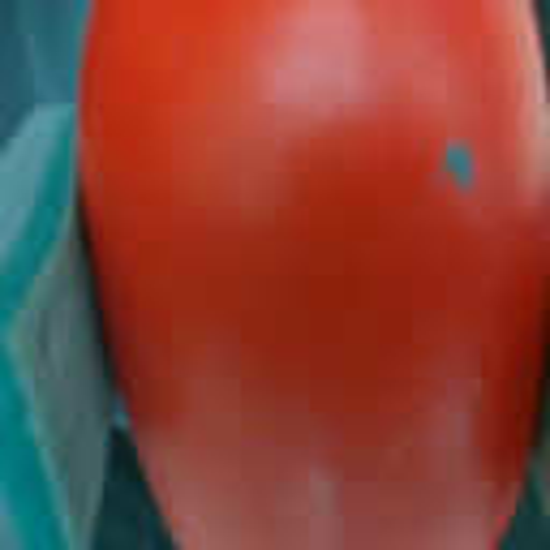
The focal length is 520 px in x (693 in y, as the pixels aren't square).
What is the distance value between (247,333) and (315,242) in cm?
1.1

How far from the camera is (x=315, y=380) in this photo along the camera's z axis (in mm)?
60

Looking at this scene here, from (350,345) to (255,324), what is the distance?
11 mm

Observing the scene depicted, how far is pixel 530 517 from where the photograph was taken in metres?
0.257

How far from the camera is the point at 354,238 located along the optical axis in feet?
0.181

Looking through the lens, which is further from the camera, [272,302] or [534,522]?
[534,522]

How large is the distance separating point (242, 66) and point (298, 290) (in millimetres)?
18

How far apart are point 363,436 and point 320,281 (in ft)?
0.054

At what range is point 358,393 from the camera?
2.40 inches

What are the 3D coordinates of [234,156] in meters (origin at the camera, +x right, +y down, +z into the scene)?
(-0.004, -0.010, 0.054)

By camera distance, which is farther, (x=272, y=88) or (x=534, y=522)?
(x=534, y=522)

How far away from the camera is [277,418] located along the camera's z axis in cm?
6.3

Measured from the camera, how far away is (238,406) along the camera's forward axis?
6.3 centimetres

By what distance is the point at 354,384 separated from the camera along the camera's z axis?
0.199 ft

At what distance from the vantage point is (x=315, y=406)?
0.202 feet

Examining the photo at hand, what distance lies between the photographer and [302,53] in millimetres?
53

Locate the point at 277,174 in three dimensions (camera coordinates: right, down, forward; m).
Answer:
(0.000, -0.008, 0.054)

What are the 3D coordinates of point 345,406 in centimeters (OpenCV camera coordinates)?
(0.8, 1.1, 6.2)
